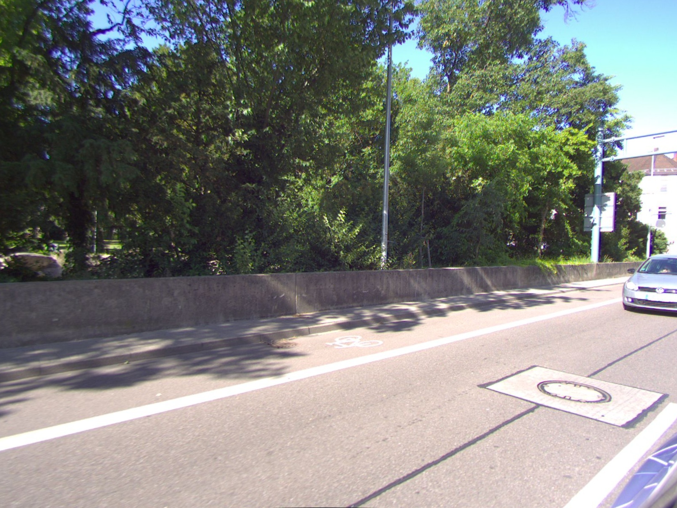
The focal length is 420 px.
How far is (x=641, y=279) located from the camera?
10729mm

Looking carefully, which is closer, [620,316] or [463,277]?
[620,316]

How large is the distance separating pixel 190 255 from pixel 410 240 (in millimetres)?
7528

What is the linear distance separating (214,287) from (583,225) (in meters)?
22.8

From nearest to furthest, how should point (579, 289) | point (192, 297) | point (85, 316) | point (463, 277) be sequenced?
point (85, 316) → point (192, 297) → point (463, 277) → point (579, 289)

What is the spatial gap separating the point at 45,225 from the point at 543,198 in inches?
831

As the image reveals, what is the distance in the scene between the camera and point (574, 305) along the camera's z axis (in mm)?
11488

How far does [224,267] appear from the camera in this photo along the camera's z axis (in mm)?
8737

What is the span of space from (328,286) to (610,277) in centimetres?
1817

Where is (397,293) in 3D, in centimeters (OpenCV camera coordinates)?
(146, 95, 1058)

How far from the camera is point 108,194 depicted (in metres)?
7.68

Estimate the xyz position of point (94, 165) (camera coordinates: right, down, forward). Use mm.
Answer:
(-4168, -1452, 7011)

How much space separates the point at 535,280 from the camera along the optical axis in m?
15.8

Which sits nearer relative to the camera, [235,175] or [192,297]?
[192,297]

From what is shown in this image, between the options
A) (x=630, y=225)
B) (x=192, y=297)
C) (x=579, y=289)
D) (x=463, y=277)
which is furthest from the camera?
(x=630, y=225)

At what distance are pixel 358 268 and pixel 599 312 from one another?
5.86 meters

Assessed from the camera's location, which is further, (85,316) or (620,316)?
(620,316)

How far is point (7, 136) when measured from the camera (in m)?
9.00

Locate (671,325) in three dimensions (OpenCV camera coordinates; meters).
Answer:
(6.66, 1.38, 8.64)

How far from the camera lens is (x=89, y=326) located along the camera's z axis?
6033 millimetres

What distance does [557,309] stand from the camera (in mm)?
10704

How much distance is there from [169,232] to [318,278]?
3.12 m

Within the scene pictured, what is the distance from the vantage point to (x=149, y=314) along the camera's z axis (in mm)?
6591
